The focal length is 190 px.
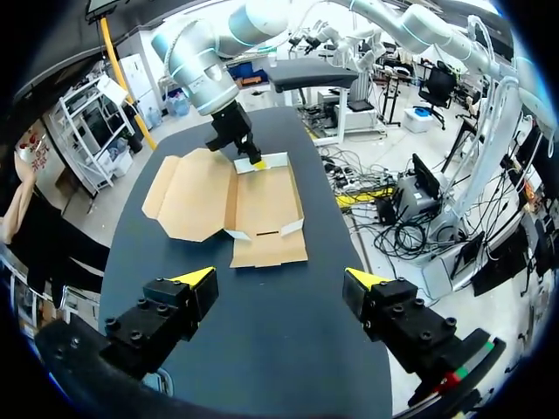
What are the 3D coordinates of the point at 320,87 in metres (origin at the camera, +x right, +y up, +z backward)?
(0.549, 1.647, -2.181)

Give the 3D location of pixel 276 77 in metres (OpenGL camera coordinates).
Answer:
(-0.036, 0.986, -1.181)

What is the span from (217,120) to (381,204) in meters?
1.137

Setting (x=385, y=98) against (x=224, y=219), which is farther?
(x=385, y=98)

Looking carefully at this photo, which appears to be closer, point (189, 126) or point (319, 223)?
point (319, 223)

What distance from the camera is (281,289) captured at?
0.294 metres

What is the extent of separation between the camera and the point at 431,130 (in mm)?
1885

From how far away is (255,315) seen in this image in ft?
0.882

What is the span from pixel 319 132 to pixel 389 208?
1156 millimetres

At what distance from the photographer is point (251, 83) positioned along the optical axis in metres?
3.555

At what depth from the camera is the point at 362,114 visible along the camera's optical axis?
161.5 cm

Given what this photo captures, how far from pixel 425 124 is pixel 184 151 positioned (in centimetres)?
272.1

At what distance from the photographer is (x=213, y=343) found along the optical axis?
0.781ft

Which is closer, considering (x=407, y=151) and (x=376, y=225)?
(x=376, y=225)

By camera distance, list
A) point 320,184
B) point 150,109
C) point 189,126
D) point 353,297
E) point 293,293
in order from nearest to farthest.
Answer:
point 353,297, point 293,293, point 320,184, point 189,126, point 150,109

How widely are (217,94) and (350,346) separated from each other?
492mm

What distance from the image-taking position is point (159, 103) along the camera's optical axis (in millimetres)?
3325

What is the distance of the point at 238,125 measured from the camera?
0.347m

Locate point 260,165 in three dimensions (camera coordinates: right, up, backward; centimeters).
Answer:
(-5.2, 10.1, -46.4)

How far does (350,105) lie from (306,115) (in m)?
0.610

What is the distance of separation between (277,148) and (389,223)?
2.966 feet

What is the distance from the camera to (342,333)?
0.760 ft

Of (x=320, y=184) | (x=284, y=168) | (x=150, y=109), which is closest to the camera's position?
(x=320, y=184)
